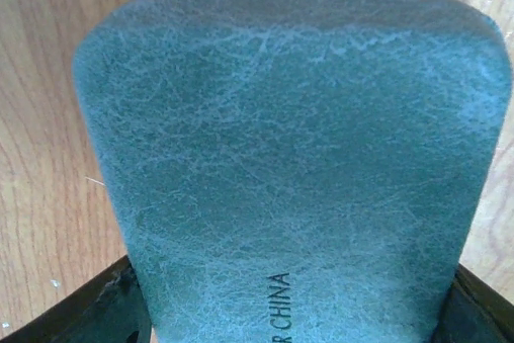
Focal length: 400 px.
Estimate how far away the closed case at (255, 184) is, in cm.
6.0
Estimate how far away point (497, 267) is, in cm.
11.5
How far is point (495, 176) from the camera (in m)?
0.099
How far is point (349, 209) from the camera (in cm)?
6.0
